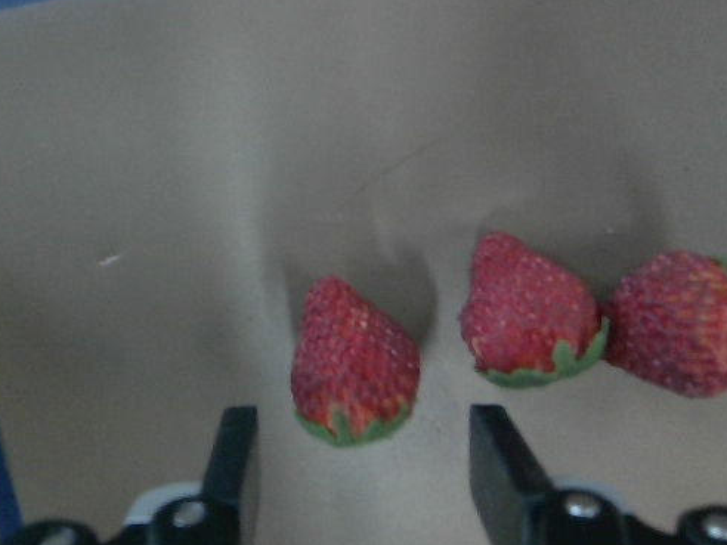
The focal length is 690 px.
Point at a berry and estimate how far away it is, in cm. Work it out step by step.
Position in the image: (534, 330)
Endpoints: (467, 301), (604, 330)
Size in the image = √((604 - 467)² + (330 - 301)²) = 140 px
Physical size ≈ 3.1 cm
Distance = focal length × physical size / size in the image = 690 × 3.1 / 140 = 15.3 cm
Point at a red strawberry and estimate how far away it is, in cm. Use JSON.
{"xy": [356, 365], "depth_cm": 14.6}
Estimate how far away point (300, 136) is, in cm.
17.0
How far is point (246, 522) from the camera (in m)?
0.13
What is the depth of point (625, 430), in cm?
17.6
